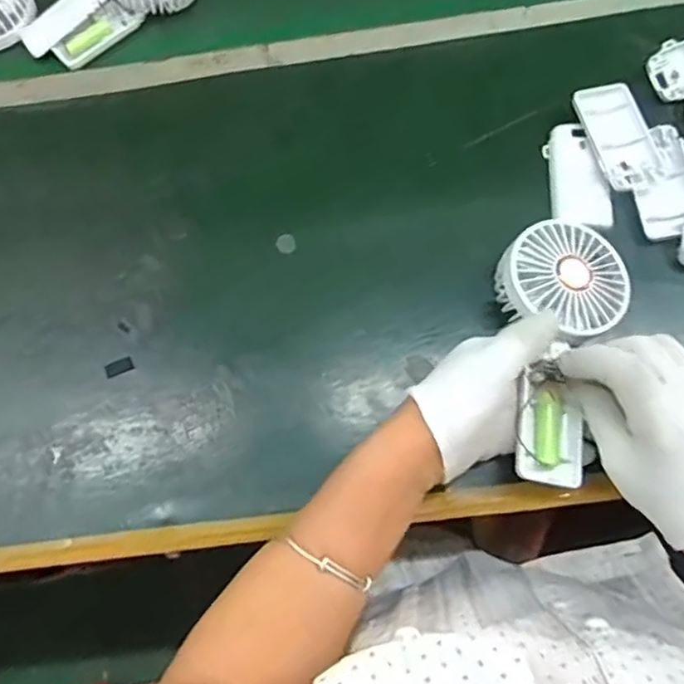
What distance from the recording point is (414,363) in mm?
473

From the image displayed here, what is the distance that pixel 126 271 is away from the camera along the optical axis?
49.2 centimetres

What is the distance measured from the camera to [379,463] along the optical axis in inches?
15.26

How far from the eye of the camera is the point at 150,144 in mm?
502

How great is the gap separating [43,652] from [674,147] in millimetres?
1220

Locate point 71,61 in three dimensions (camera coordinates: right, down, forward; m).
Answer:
(-0.261, -0.271, 0.557)

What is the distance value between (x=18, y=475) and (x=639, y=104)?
0.573m

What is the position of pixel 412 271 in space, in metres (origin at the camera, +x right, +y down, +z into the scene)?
(0.057, -0.058, 0.495)

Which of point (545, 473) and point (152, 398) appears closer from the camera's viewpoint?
point (545, 473)

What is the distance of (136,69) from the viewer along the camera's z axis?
56.3 centimetres

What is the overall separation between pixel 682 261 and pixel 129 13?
54.8 cm

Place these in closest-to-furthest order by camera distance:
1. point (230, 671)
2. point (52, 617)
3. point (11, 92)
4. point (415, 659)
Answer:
point (415, 659)
point (230, 671)
point (11, 92)
point (52, 617)

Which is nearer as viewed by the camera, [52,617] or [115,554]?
[115,554]

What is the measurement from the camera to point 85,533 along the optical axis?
1.445 ft

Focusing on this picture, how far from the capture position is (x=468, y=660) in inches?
11.01

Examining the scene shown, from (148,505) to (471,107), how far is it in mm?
417

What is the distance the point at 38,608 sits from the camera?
3.560 ft

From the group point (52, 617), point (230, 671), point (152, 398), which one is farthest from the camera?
point (52, 617)

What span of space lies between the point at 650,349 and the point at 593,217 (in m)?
0.147

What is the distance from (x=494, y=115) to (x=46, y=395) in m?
0.440

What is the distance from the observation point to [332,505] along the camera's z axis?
0.387 meters

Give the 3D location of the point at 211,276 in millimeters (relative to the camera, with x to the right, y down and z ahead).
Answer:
(-108, -54, 493)

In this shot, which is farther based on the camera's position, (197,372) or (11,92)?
(11,92)
